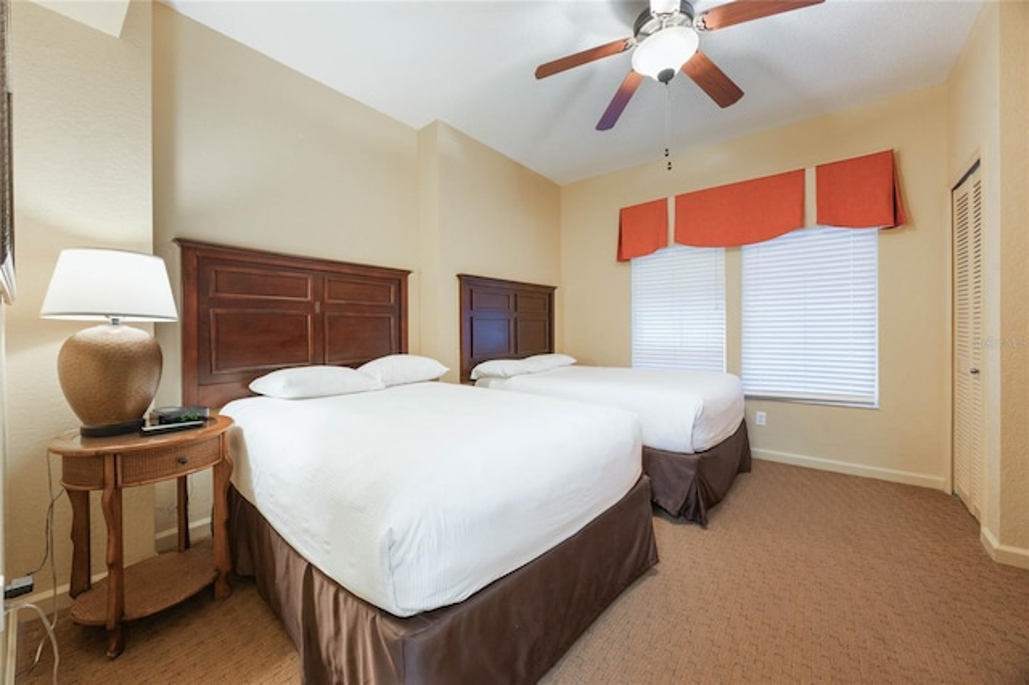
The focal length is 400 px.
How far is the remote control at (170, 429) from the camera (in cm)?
160.4
